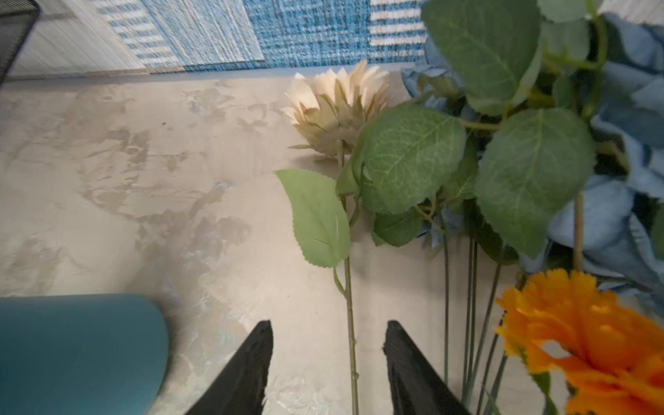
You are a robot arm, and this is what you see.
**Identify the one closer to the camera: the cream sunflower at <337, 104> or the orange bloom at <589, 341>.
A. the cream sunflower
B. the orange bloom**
B. the orange bloom

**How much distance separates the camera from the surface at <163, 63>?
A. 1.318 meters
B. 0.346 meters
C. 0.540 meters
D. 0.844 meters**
B. 0.346 meters

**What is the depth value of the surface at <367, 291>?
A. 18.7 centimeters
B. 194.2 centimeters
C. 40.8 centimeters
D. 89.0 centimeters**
A. 18.7 centimeters

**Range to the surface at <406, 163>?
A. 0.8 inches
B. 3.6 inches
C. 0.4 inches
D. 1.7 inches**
B. 3.6 inches

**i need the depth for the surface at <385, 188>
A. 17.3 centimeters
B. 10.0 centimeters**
B. 10.0 centimeters

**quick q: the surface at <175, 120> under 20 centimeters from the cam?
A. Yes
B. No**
B. No

